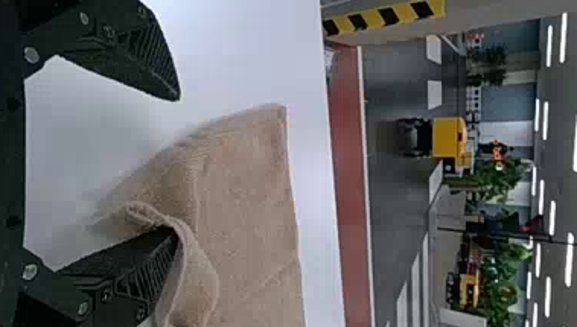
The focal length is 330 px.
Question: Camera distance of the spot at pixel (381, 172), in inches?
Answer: Somewhere near 140.6 in.

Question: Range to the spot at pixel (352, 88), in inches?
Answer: Maybe 109.8 in.

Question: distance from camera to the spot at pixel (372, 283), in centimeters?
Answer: 332.0 cm.

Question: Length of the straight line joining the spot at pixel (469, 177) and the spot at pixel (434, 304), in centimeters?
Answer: That's roughly 312.8 cm.

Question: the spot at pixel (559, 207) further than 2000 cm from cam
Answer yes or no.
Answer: No.

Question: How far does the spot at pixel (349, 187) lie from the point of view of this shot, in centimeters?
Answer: 277.9 cm or so.

